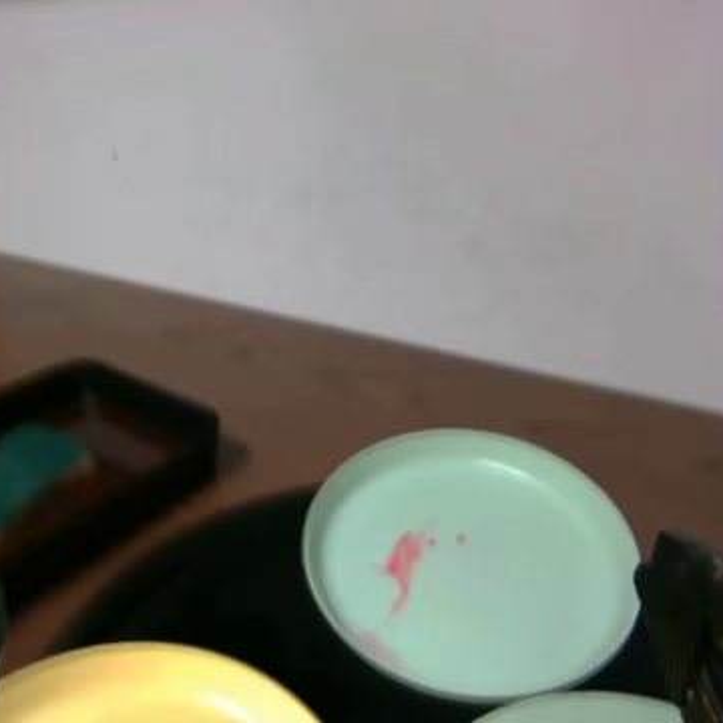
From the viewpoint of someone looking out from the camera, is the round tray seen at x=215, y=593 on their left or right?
left
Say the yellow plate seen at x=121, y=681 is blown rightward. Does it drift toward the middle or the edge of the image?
the middle
